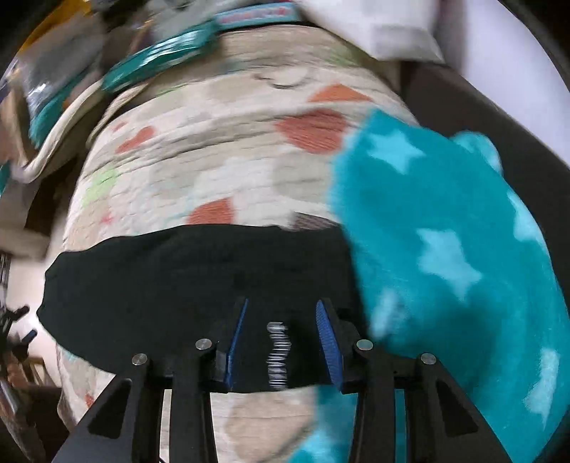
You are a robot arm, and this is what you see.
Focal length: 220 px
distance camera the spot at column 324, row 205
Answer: 0.243 meters
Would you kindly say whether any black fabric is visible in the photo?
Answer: Yes, there is.
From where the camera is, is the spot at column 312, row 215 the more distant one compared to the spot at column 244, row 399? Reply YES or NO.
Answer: YES
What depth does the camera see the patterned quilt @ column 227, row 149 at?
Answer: 0.284 meters
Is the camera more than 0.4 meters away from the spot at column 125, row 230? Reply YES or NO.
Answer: NO
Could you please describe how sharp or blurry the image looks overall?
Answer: Rather soft and blurry
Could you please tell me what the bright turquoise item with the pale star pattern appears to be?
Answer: A fabric blanket or cloth
